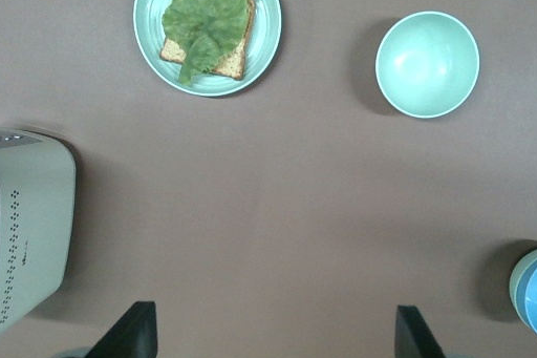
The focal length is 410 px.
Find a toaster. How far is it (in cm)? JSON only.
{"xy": [18, 171], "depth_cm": 47.0}
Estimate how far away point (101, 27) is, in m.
0.57
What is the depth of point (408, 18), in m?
0.52
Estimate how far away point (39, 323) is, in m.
0.64
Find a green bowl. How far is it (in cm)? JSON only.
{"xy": [428, 53], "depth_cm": 56.3}
